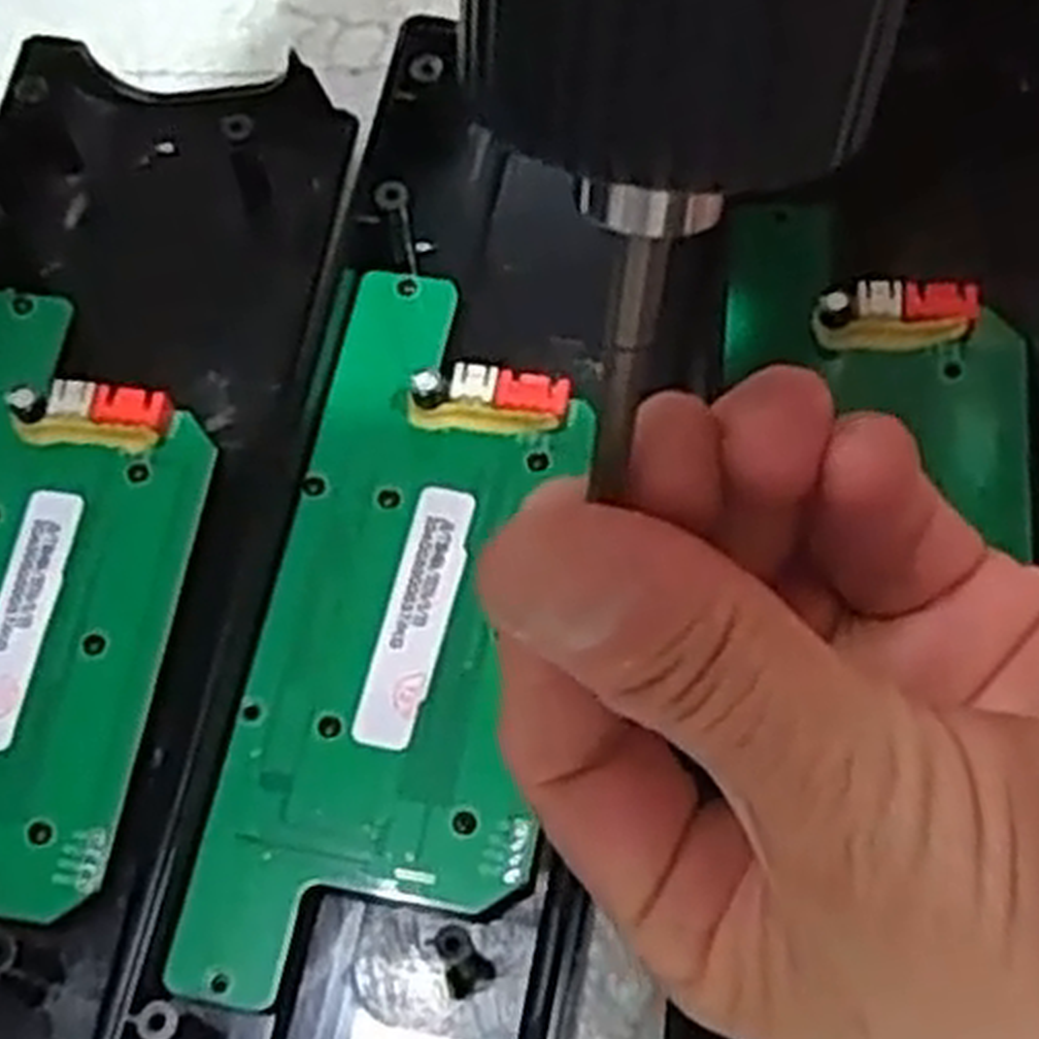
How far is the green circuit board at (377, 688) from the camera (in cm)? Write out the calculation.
Edge pixels: (446, 278), (243, 1011)
Real span: about 13.3 cm
Span in the image = sqrt((446 - 243)^2 + (1011 - 278)^2) = 761 px
Focal length: about 1370 px
Distance = focal length * real span / span in the image = 1370 * 13.3 / 761 = 23.9 cm
